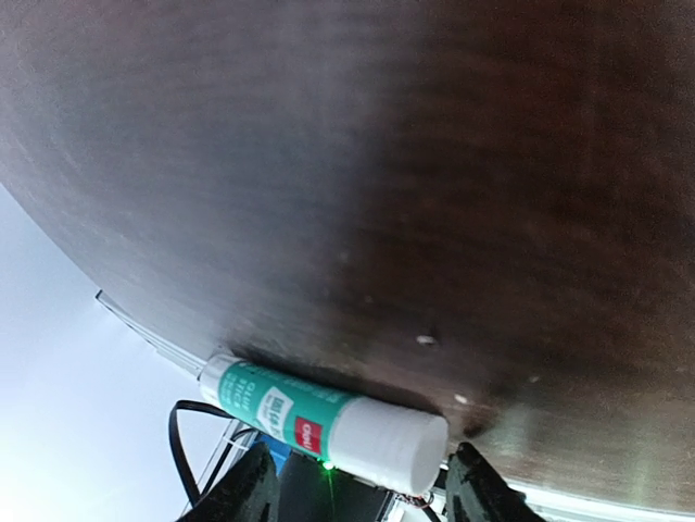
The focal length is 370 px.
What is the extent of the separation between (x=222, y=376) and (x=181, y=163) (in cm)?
8.2

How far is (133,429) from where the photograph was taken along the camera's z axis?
0.304 meters

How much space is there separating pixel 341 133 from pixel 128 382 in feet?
1.181

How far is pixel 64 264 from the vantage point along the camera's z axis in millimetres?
208

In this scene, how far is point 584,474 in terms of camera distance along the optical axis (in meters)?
0.089

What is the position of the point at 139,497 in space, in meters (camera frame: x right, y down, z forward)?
(-0.253, 0.262, 0.318)

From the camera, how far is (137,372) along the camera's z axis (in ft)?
0.982

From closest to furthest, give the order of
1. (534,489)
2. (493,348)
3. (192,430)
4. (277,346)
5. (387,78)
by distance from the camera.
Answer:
(387,78) → (493,348) → (277,346) → (534,489) → (192,430)

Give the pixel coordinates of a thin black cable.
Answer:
(177, 447)

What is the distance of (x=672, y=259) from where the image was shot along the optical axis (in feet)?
0.070

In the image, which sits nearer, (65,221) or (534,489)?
(65,221)

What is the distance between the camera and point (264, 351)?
103 mm

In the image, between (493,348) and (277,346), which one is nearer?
(493,348)

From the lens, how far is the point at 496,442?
0.087 m

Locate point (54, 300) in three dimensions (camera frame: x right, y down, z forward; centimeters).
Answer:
(-22.1, 2.1, 20.5)

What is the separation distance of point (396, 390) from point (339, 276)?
0.044m

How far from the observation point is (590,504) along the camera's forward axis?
14.2 centimetres
